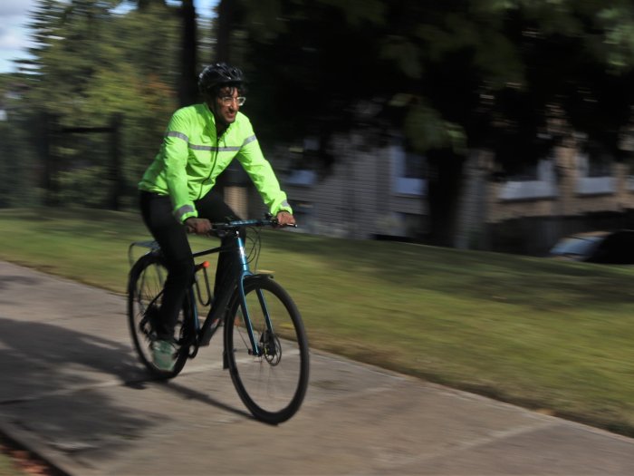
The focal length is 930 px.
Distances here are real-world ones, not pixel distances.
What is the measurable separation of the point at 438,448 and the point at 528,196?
2371cm

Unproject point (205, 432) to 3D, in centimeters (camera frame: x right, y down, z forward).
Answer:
(-58, 102, 482)

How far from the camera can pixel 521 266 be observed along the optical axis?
1145cm

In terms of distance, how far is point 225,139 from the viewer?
17.5 ft

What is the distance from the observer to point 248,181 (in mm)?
15453

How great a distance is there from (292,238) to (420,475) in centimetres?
916

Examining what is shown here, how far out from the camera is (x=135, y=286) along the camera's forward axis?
625cm

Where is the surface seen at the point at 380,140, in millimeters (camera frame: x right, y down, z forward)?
(1029, -1576, 14906)

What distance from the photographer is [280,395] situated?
5.00m

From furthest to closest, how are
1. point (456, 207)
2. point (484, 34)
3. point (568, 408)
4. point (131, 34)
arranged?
point (131, 34) → point (456, 207) → point (484, 34) → point (568, 408)

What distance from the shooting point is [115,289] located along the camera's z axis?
8.83 meters

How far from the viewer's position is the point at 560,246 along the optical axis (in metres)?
18.2

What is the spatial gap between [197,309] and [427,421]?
161 cm

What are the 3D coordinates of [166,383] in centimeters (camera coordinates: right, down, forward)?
(-95, 91, 580)

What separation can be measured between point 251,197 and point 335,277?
13.5 m

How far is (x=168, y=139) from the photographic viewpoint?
17.0 feet

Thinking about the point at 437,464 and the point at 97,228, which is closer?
the point at 437,464

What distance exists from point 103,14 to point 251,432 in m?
11.2

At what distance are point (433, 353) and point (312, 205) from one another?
24.6 meters

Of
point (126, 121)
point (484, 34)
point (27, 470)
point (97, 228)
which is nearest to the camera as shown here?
point (27, 470)

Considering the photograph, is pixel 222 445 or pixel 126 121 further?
pixel 126 121

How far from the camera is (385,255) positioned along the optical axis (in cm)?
1170
